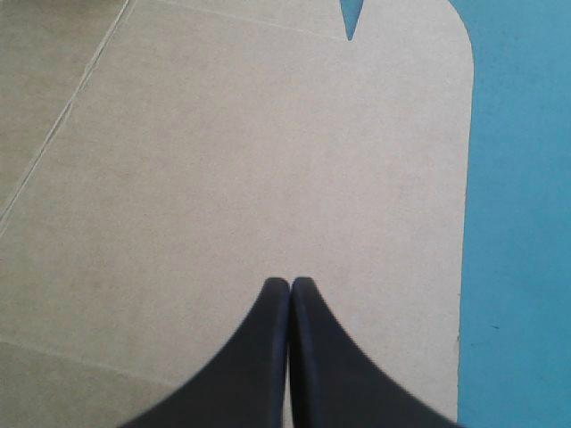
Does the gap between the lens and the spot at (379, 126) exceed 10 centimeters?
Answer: Yes
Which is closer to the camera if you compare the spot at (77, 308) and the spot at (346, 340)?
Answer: The spot at (346, 340)
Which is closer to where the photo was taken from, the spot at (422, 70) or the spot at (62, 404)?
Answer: The spot at (62, 404)
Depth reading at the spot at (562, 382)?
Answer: 25.3 centimeters
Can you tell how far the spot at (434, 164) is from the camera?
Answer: 31.3 centimeters
